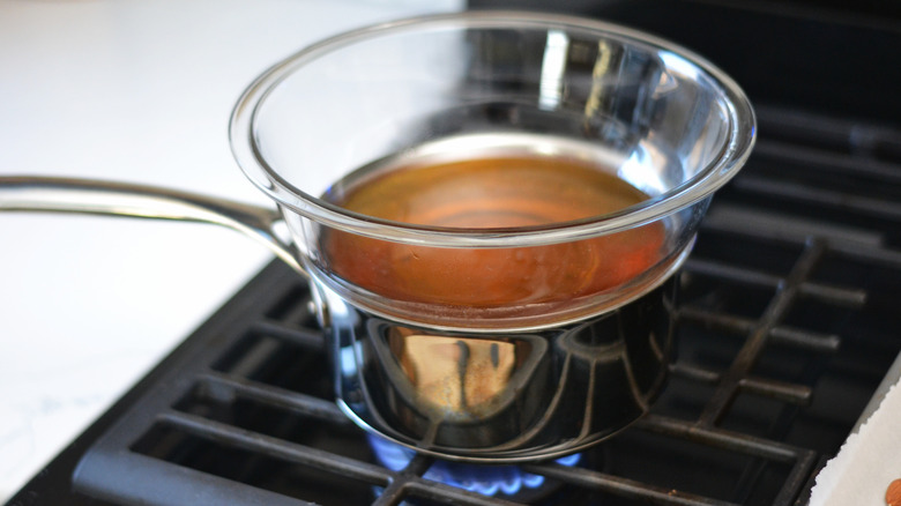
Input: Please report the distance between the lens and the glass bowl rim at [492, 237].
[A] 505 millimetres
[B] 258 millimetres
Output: [A]
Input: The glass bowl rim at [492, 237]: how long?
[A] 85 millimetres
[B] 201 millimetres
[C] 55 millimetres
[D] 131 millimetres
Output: [B]
